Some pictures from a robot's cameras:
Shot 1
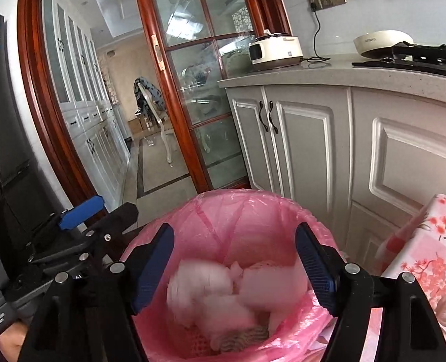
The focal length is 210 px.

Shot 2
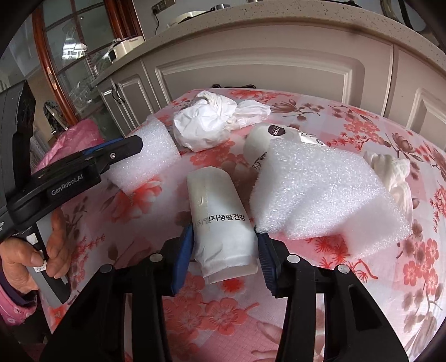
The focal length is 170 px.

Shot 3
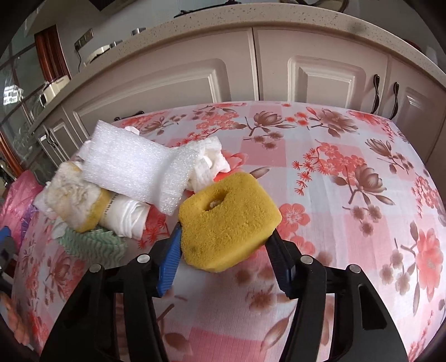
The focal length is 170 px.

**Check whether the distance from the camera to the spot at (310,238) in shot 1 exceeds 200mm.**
Nope

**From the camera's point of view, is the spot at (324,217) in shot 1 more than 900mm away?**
Nope

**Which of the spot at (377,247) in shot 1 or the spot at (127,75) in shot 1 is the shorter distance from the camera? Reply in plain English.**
The spot at (377,247) in shot 1 is closer to the camera.

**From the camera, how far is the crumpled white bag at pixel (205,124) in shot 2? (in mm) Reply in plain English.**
Close to 167mm.

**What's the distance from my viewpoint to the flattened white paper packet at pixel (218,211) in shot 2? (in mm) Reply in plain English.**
Around 113mm.

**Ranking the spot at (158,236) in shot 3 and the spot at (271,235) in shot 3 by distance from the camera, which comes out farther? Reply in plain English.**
Looks like the spot at (158,236) in shot 3.

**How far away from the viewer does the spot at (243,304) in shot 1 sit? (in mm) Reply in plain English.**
Approximately 209mm.

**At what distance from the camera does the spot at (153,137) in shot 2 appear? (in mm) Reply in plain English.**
Looks like 172mm.

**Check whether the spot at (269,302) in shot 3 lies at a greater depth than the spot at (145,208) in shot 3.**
Nope

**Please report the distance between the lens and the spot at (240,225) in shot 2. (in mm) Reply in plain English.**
Approximately 107mm.

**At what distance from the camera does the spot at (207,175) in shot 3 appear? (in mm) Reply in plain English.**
It's 148mm away.

